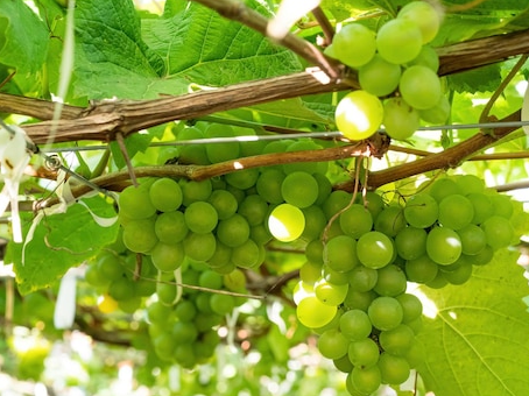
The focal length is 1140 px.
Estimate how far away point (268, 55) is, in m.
0.684
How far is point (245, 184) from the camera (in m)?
0.680
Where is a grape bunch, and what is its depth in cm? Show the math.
Pixel: (386, 270)
Endpoints: (318, 347), (484, 184)
Size in pixels = √((484 − 318)² + (347 − 184)²) = 233 px
Physical size ≈ 13.5 cm
Depth = focal length × physical size / size in pixels = 1140 × 13.5 / 233 = 66.1 cm
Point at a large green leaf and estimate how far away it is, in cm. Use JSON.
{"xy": [485, 345], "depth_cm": 76.5}
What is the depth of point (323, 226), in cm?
68.0
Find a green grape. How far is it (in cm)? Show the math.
Pixel: (359, 114)
Endpoints: (343, 134), (375, 97)
Size in pixels = √((375 − 343)² + (134 − 97)²) = 49 px
Physical size ≈ 2.4 cm
Depth = focal length × physical size / size in pixels = 1140 × 2.4 / 49 = 55.8 cm
